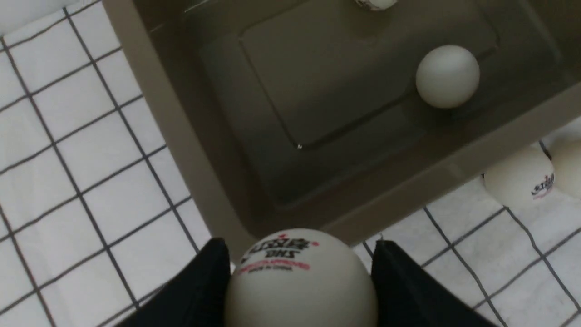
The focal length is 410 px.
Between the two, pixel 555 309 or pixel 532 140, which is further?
pixel 555 309

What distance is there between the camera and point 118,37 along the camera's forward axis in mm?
202

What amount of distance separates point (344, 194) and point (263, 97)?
0.089m

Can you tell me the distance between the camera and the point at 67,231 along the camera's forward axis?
0.870 feet

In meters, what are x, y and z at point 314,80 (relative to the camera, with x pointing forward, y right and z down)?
(0.290, 0.015, -0.063)

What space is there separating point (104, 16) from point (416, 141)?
0.241m

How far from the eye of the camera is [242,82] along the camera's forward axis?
28.7 centimetres

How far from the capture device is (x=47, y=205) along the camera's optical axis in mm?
268

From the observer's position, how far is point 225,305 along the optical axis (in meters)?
0.104

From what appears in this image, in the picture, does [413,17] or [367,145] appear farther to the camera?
[413,17]

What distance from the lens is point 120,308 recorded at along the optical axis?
0.256 m

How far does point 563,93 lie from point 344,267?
166 millimetres

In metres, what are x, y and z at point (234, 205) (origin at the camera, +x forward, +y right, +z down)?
(0.187, -0.027, 0.017)

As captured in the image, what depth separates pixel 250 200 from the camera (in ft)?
0.740

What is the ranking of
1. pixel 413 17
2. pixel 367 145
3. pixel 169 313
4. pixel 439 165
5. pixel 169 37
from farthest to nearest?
pixel 413 17 > pixel 367 145 > pixel 169 37 > pixel 439 165 > pixel 169 313

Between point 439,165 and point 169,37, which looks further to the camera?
point 169,37

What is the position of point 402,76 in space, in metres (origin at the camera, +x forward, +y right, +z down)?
(0.294, 0.079, -0.066)

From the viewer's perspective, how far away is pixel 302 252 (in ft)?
0.334

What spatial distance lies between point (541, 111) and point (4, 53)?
1.120 ft

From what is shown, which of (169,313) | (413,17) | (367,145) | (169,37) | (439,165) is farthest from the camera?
(413,17)

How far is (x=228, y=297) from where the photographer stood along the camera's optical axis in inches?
4.07

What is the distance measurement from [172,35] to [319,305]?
0.228 m
